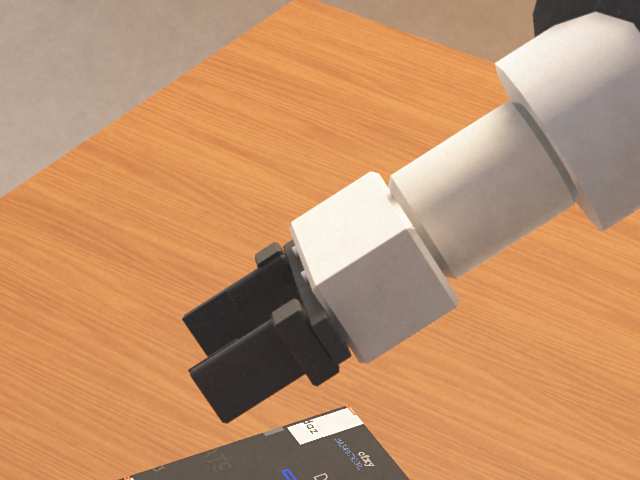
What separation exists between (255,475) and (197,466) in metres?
0.034

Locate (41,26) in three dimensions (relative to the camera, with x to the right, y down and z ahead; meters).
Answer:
(-0.425, -0.326, 2.997)

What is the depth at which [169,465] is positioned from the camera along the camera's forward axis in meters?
1.115

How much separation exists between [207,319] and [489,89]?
82.0 cm

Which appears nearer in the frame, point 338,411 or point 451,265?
point 451,265

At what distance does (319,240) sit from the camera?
0.665m

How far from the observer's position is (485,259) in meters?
0.661

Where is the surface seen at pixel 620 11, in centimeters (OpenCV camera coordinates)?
(9.8, -7.5, 64.0)

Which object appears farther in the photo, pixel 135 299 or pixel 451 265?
pixel 135 299

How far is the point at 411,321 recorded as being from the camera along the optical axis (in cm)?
62.8

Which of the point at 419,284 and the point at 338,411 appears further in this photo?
the point at 338,411

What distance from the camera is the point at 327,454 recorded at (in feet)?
3.698

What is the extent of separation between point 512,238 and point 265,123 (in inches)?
31.24

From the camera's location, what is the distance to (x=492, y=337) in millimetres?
1240

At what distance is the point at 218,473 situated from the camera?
43.75 inches

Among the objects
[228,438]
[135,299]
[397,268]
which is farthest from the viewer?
[135,299]

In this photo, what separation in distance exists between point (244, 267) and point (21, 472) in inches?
9.34

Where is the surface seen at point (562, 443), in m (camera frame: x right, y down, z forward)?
(0.143, 0.120, 1.160)

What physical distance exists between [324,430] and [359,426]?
0.021m

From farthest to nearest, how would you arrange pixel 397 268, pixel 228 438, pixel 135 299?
pixel 135 299
pixel 228 438
pixel 397 268

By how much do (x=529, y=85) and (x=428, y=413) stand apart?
0.561 m

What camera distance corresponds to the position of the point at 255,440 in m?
1.135

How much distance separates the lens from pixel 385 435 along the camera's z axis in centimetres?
116.1
